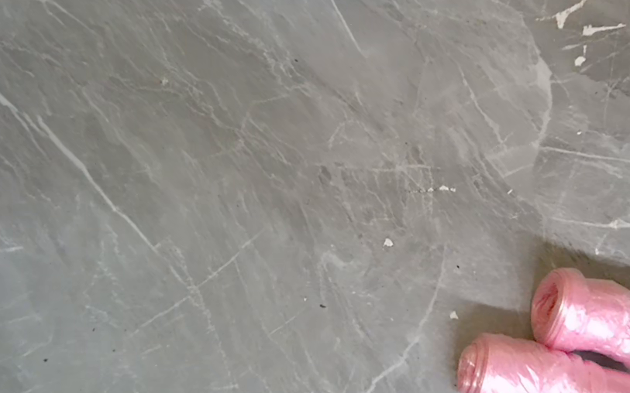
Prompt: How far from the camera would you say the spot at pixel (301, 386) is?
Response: ~10.1 inches

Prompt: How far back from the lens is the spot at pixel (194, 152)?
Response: ~11.1 inches

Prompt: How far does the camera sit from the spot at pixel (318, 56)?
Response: ~11.6 inches

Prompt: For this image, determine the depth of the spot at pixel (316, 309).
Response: ~10.4 inches

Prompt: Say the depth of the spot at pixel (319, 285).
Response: ~10.5 inches

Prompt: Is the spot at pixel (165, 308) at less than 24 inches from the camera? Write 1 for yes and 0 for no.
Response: 1

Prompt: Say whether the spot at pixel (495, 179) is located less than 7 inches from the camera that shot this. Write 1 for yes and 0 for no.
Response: 0

